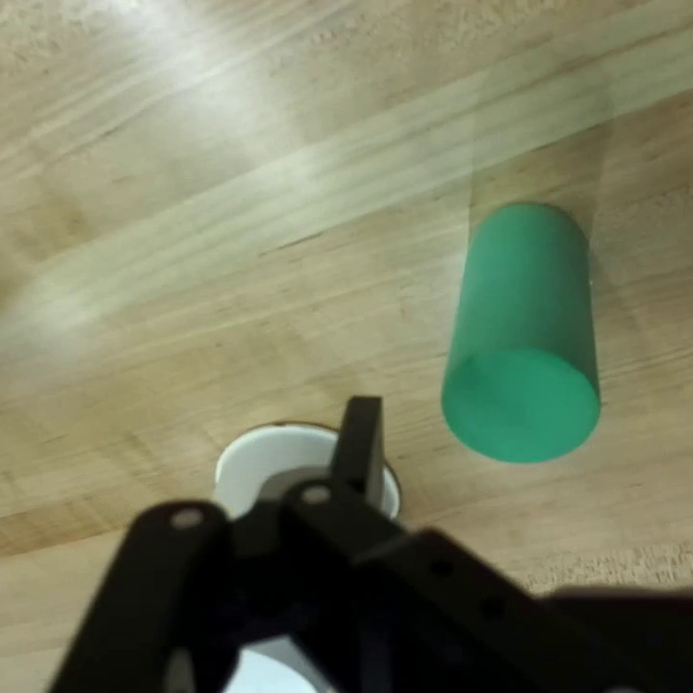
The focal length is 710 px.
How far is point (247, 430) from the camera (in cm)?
30.0
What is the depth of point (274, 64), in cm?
21.0
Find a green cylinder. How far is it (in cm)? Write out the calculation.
Location: (521, 383)
Edge pixels: (453, 333), (593, 333)
Span in the image = 593 − 453 = 140 px
Actual span ≈ 3.4 cm
Distance = focal length × actual span / span in the image = 710 × 3.4 / 140 = 17.2 cm
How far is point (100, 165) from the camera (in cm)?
23.7
